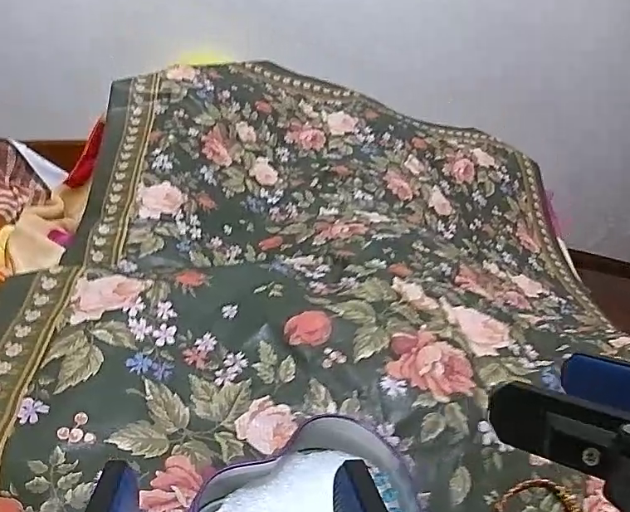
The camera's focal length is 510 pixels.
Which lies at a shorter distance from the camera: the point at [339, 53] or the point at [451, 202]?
point at [451, 202]

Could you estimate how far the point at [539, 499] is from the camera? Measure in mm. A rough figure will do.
257

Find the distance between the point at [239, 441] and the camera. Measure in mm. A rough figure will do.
245

